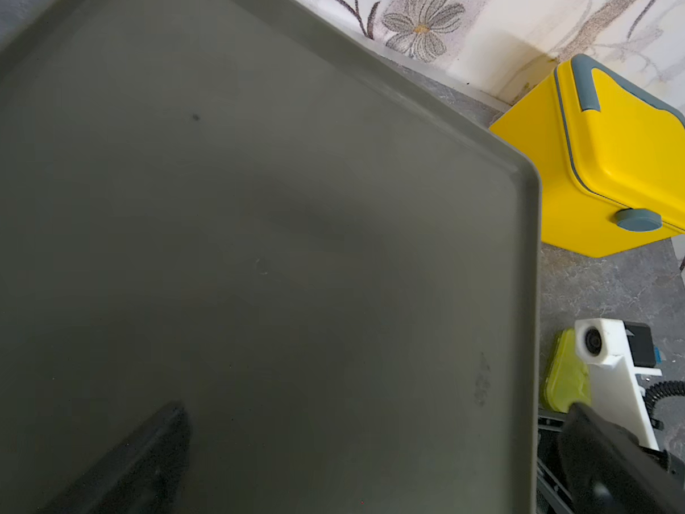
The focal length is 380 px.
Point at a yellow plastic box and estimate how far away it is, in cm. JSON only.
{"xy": [607, 143], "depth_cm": 37.7}
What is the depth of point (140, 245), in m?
0.11
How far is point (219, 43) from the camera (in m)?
0.14
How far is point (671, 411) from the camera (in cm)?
52.0
